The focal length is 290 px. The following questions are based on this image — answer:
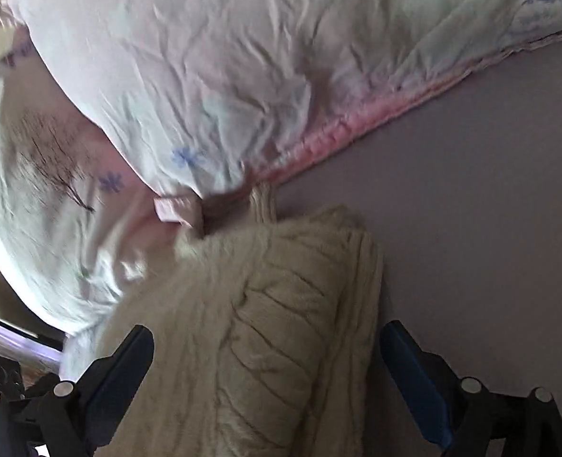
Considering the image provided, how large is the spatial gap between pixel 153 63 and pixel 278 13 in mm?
73

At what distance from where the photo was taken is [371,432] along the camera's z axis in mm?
102

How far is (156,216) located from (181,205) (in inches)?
2.49

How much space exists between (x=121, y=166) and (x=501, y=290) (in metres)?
0.308

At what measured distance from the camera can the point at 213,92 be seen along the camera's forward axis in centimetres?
14.8

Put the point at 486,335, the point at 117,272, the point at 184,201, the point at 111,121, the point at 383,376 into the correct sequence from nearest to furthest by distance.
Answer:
1. the point at 486,335
2. the point at 383,376
3. the point at 111,121
4. the point at 184,201
5. the point at 117,272

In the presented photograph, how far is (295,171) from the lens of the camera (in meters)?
0.214

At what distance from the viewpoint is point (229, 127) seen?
0.170 metres

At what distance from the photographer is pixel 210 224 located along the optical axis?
0.848ft

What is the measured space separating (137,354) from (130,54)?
0.153 meters

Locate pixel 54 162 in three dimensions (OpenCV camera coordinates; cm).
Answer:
(-22.7, -7.1, 22.6)

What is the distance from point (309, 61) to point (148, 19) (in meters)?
0.087

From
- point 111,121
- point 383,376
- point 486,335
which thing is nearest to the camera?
point 486,335

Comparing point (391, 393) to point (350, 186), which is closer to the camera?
point (391, 393)

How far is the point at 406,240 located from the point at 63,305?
0.463 metres

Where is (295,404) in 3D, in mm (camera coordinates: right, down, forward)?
(6, 65, 95)

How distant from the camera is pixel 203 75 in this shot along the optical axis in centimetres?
13.9

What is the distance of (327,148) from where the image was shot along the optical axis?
7.80 inches

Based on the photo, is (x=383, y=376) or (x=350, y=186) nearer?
(x=383, y=376)

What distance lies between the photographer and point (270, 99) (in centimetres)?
15.4

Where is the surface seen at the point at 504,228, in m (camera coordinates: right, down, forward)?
(0.097, -0.001, 0.100)

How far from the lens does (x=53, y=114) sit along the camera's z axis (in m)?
0.210
